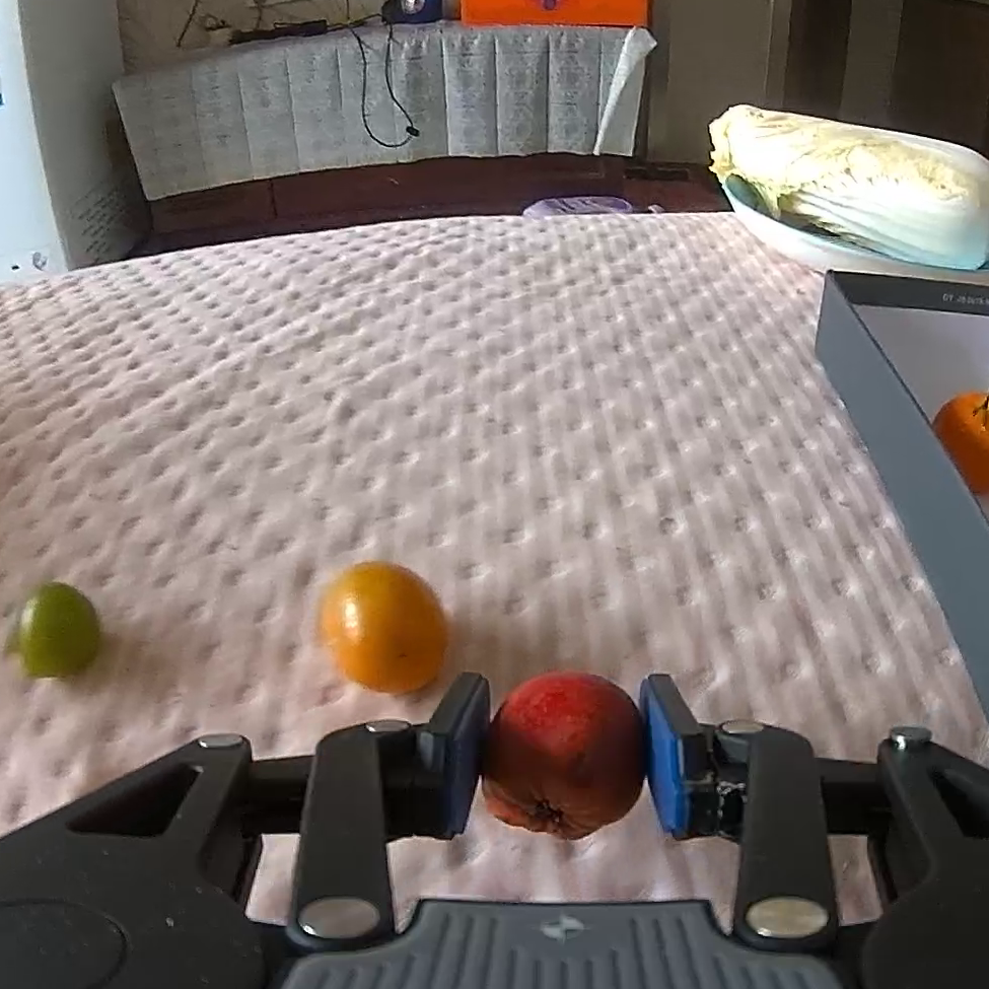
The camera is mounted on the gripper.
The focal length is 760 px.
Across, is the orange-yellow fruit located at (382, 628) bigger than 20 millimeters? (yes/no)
yes

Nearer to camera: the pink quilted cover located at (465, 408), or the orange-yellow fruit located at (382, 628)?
That's the orange-yellow fruit.

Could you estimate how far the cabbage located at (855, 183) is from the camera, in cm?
It's 40.7 centimeters away.

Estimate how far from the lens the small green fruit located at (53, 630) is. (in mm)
That's 184 millimeters.

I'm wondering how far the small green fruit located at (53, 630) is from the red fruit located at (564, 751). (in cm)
Around 16.0 centimeters, point to point.

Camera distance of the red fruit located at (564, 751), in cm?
I'd estimate 13.1 centimeters.

